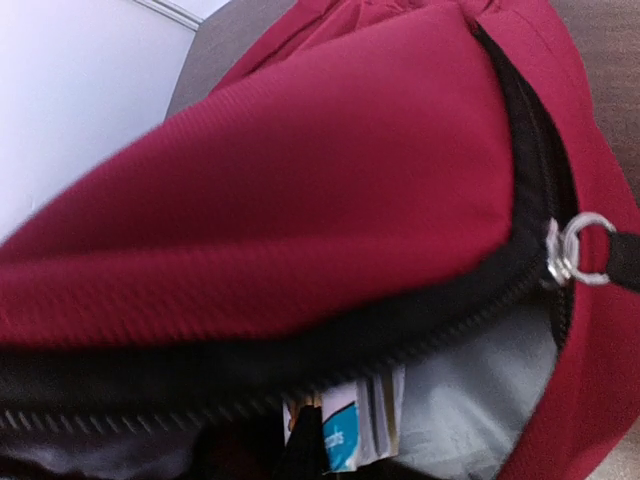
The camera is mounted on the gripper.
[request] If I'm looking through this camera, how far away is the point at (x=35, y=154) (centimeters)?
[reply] 45.1 cm
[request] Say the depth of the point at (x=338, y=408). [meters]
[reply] 0.073 m
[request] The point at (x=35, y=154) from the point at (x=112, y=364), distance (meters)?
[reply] 0.642 m
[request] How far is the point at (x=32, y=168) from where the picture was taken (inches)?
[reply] 17.7 in
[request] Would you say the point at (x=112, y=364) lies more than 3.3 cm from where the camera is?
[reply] yes
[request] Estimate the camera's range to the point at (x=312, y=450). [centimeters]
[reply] 6.7 cm
